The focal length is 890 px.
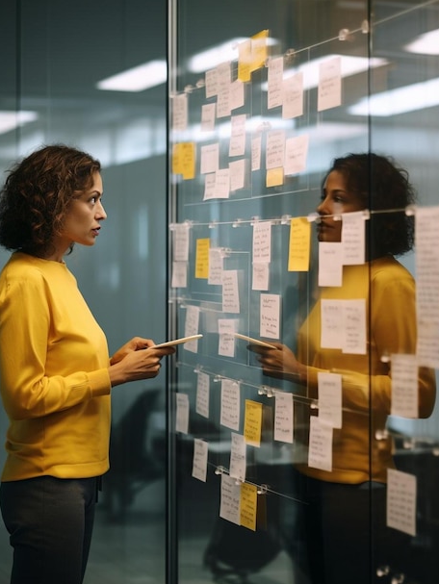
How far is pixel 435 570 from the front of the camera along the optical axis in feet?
6.62

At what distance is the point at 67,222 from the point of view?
260 centimetres

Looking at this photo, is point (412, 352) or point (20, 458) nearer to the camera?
point (412, 352)

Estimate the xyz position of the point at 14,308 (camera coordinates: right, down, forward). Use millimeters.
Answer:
(-551, 44, 2407)

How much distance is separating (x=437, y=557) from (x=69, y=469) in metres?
1.02

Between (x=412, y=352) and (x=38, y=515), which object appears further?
(x=38, y=515)

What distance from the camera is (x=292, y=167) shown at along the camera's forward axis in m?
2.49

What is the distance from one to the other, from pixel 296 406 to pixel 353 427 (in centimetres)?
26

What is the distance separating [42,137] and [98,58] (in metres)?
0.39

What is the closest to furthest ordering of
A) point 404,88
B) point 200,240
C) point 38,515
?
point 404,88
point 38,515
point 200,240

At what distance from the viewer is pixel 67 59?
350 cm

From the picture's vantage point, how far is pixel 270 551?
2.65m

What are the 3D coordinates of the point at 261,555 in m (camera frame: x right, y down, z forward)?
(0.13, 0.80, 2.70)

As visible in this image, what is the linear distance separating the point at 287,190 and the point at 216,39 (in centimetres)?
72

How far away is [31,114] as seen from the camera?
11.4 feet

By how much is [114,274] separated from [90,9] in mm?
1052

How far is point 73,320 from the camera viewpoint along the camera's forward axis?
2501 millimetres

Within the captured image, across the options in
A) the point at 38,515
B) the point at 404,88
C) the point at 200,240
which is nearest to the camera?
the point at 404,88

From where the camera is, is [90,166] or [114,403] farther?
[114,403]

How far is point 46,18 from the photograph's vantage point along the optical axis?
3.48 m

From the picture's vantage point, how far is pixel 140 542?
354 cm

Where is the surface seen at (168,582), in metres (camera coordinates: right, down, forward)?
(-0.18, 1.06, 3.26)

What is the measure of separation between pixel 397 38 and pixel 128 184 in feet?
5.52
